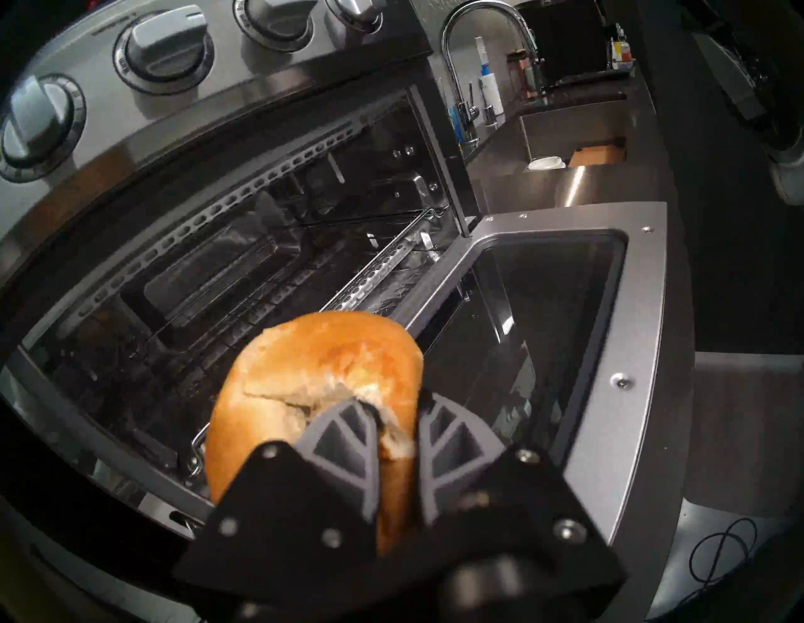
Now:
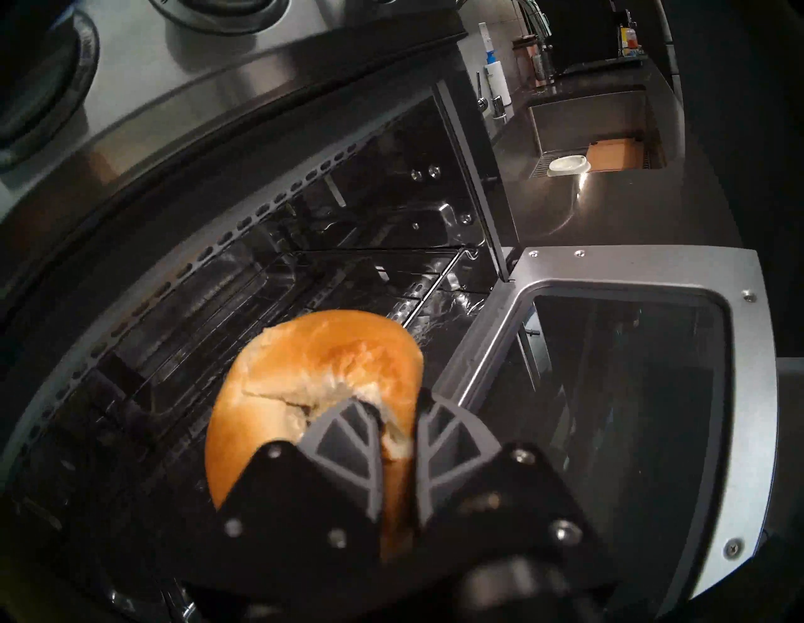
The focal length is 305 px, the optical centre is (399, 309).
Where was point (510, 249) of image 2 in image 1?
[473, 217]
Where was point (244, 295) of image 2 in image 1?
[256, 260]
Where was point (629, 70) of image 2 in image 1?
[617, 82]
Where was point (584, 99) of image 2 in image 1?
[571, 108]
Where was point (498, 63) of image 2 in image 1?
[492, 75]
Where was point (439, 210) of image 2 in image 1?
[413, 181]
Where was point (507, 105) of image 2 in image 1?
[499, 114]
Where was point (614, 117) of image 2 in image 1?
[599, 126]
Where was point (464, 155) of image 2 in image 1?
[430, 138]
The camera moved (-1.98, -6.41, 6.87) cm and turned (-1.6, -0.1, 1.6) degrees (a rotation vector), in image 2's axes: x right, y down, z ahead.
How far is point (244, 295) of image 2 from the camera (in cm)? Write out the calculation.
Match in image 1: (256, 260)
Lens distortion: small
With the camera's turn undone = (256, 260) rotated by (1.6, 0.1, -1.6) degrees = (255, 255)
Shift in y = 255 - 295 = -40 px
Pixels from centre = 255 - 309 = -54 px
Depth = (focal length * move down - pixels from centre * move ahead) / shift = (305 * (-6.41) - (-54) * 6.87) / (-40) = (-1955.05 - (-370.98)) / (-40) = -1584.07 / (-40) = 39.6 cm
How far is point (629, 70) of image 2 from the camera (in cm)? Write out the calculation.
Match in image 1: (617, 82)
Lens distortion: too large to triangulate
Depth ~ 91.6 cm
